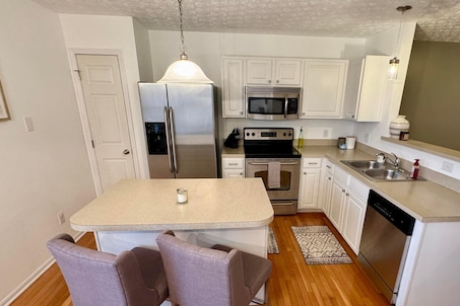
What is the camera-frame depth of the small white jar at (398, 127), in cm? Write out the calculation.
Opposite edges: (398, 114), (398, 138)
Actual size across the line of sight: about 26.5 cm
Size in pixels = 138 - 114 = 24 px
Focal length: about 250 px
Depth = focal length * actual size / size in pixels = 250 * 26.5 / 24 = 276.0 cm
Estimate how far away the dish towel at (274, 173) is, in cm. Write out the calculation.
Opposite edges: (274, 161), (273, 188)
Actual size across the line of sight: about 38.1 cm
Size in pixels = sqrt((274 - 273)^2 + (188 - 161)^2) = 27 px
Depth = focal length * actual size / size in pixels = 250 * 38.1 / 27 = 352.8 cm
